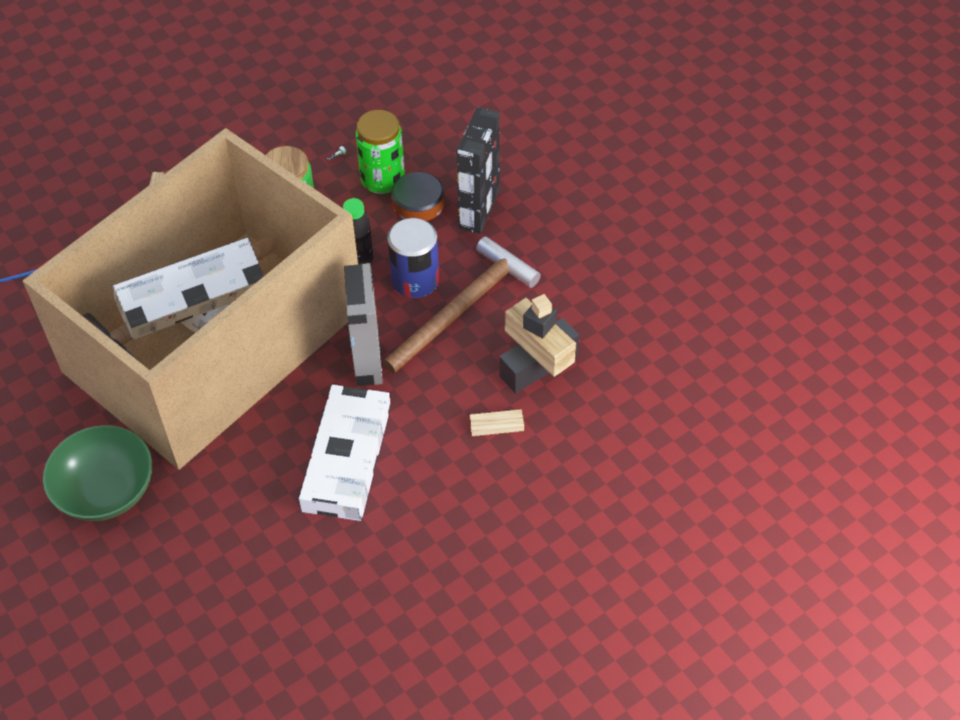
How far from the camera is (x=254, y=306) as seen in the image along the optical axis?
6.490ft

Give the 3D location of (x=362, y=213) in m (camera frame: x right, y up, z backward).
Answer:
(-0.178, 0.222, -2.188)

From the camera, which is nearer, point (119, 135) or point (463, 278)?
point (463, 278)

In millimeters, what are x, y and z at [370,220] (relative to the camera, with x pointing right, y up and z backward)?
(-176, 225, -2328)

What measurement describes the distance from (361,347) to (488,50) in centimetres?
74.5

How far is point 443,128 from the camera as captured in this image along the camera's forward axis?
244.4 cm

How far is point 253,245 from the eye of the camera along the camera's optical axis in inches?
86.90

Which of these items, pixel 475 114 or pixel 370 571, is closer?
pixel 370 571

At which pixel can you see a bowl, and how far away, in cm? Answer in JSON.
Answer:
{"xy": [98, 473], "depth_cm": 205.3}

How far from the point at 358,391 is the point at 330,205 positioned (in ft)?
0.886

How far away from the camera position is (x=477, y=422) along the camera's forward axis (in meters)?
2.086

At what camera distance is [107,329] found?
2.167 m

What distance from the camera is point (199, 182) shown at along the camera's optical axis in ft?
7.035

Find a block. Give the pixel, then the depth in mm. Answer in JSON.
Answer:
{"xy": [544, 349], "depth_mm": 2058}

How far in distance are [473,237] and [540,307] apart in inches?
12.56

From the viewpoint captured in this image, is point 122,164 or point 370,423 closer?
point 370,423

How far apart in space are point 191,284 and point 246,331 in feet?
0.401

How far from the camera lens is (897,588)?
1.944m

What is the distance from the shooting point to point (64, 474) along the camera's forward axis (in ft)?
6.673
